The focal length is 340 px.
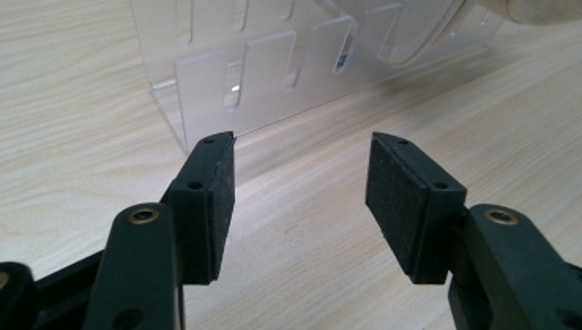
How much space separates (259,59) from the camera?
17.4 cm

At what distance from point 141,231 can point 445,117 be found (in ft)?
0.787

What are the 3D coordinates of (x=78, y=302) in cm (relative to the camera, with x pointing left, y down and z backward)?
(4.1, 2.6, -6.4)

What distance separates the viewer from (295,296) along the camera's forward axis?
164 millimetres

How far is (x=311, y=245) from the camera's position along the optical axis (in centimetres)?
18.1

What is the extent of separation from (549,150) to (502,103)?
49 millimetres

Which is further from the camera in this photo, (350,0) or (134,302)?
(350,0)

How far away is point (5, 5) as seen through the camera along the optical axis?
0.261 metres

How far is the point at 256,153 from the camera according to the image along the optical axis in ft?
0.691

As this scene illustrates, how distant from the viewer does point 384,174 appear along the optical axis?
0.102 metres

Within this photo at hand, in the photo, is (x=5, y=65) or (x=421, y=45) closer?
(x=421, y=45)

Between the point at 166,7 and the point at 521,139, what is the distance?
256 millimetres

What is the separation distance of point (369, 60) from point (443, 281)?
18.0 cm

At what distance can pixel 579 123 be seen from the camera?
271mm

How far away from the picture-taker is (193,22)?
208 mm

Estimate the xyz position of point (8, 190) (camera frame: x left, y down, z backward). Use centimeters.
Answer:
(14.8, 1.3, -17.3)

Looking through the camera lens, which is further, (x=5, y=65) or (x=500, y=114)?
(x=500, y=114)
